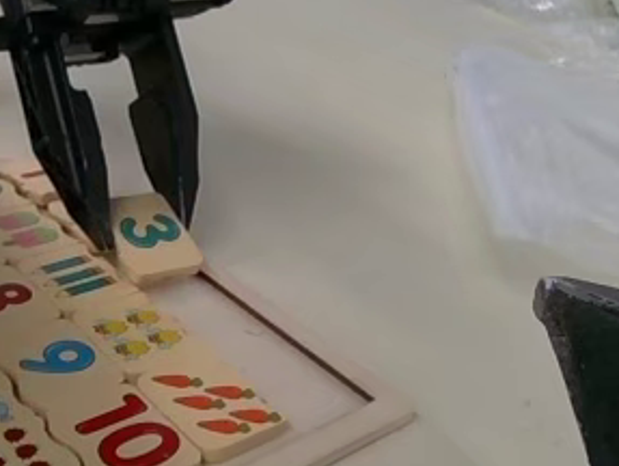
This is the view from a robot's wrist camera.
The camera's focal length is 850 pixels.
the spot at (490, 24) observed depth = 702 mm.
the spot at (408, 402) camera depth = 250 mm.
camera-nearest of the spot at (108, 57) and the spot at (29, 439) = The spot at (29, 439).
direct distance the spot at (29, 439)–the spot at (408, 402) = 109 mm.
